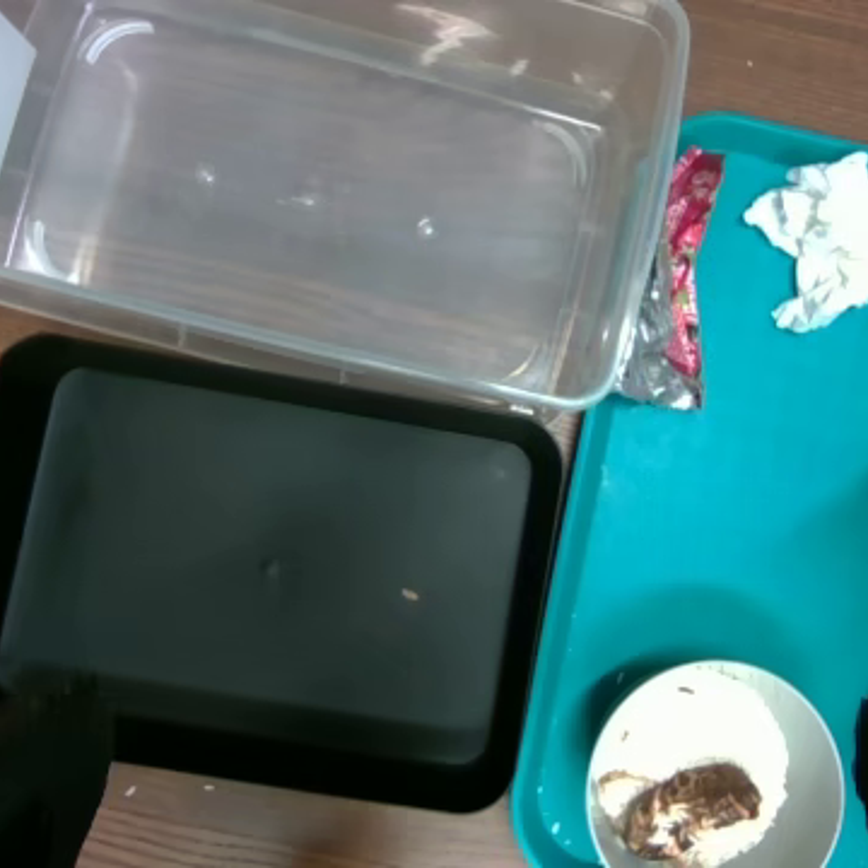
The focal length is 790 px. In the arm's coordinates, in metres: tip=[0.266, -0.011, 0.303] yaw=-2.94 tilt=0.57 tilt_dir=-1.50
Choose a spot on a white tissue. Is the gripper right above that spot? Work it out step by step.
White tissue: at (840, 225)
Where the gripper would land: (434, 565)
Offset right in the image ~ 0.204 m
Offset up in the image ~ 0.176 m
Image right, in the arm's axes = (cos(yaw), sin(yaw)) = (cos(-2.94), sin(-2.94)) = (-0.980, -0.200)
Image up, in the arm's axes = (-sin(yaw), cos(yaw)) = (0.200, -0.980)
Move = offset right * image right + offset up * image up = 0.204 * (-0.980, -0.200) + 0.176 * (0.200, -0.980) = (-0.165, -0.213) m
Goal = tip + move = (0.266, -0.011) + (-0.165, -0.213) = (0.101, -0.224) m
Length of the move = sqrt((-0.165)**2 + (-0.213)**2) = 0.269 m
Lined up (within 0.02 m)? 0.269 >= 0.02, so no
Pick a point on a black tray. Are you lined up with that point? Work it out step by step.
Black tray: at (256, 541)
Where the gripper would land: (434, 565)
Offset right in the image ~ -0.091 m
Offset up in the image ~ 0.011 m
Image right, in the arm's axes = (cos(yaw), sin(yaw)) = (cos(-2.94), sin(-2.94)) = (-0.980, -0.200)
Image up, in the arm's axes = (-sin(yaw), cos(yaw)) = (0.200, -0.980)
Move = offset right * image right + offset up * image up = -0.091 * (-0.980, -0.200) + 0.011 * (0.200, -0.980) = (0.091, 0.007) m
Goal = tip + move = (0.266, -0.011) + (0.091, 0.007) = (0.357, -0.004) m
Length of the move = sqrt(0.091**2 + 0.007**2) = 0.091 m
Lined up (within 0.02 m)? 0.091 >= 0.02, so no
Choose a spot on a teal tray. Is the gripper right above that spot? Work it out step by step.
Teal tray: at (782, 519)
Where the gripper would land: (434, 565)
Offset right in the image ~ 0.184 m
Offset up in the image ~ 0.025 m
Image right, in the arm's axes = (cos(yaw), sin(yaw)) = (cos(-2.94), sin(-2.94)) = (-0.980, -0.200)
Image up, in the arm's axes = (-sin(yaw), cos(yaw)) = (0.200, -0.980)
Move = offset right * image right + offset up * image up = 0.184 * (-0.980, -0.200) + 0.025 * (0.200, -0.980) = (-0.175, -0.061) m
Goal = tip + move = (0.266, -0.011) + (-0.175, -0.061) = (0.091, -0.072) m
Length of the move = sqrt((-0.175)**2 + (-0.061)**2) = 0.185 m
Lined up (within 0.02 m)? 0.185 >= 0.02, so no
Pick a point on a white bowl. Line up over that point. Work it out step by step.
White bowl: at (818, 818)
Where the gripper would land: (434, 565)
Offset right in the image ~ 0.184 m
Offset up in the image ~ -0.117 m
Image right, in the arm's axes = (cos(yaw), sin(yaw)) = (cos(-2.94), sin(-2.94)) = (-0.980, -0.200)
Image up, in the arm's axes = (-sin(yaw), cos(yaw)) = (0.200, -0.980)
Move = offset right * image right + offset up * image up = 0.184 * (-0.980, -0.200) + (-0.117) * (0.200, -0.980) = (-0.204, 0.078) m
Goal = tip + move = (0.266, -0.011) + (-0.204, 0.078) = (0.062, 0.067) m
Length of the move = sqrt((-0.204)**2 + 0.078**2) = 0.218 m
Lined up to begin with (within 0.02 m)? 0.218 >= 0.02, so no
